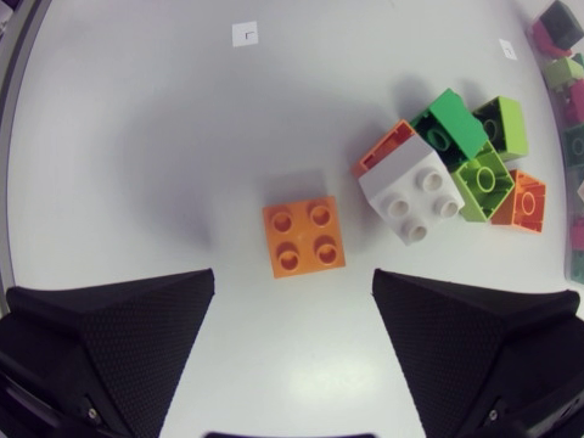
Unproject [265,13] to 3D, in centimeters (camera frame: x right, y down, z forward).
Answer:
(-1.7, -12.5, 13.5)

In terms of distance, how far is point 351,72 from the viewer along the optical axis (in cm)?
13.5

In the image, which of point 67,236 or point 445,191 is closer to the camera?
point 445,191

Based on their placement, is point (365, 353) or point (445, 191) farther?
point (365, 353)

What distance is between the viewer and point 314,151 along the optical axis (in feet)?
0.45

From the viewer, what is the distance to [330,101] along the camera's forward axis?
135 millimetres

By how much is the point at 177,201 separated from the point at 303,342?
0.326ft

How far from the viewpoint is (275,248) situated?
117 mm

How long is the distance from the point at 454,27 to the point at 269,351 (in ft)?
0.79

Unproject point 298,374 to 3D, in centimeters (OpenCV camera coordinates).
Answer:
(0.3, 8.7, 13.7)

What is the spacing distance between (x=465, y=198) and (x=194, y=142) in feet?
0.47

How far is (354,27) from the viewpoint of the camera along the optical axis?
0.14 m

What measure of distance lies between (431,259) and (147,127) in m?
0.17

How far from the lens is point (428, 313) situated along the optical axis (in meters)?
0.07

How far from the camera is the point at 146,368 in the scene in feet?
0.19

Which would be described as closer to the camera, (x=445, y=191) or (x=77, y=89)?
(x=445, y=191)

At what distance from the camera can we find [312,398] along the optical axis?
13.7 cm

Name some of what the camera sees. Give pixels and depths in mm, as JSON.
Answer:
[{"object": "orange brick", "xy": [302, 237], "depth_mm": 117}]
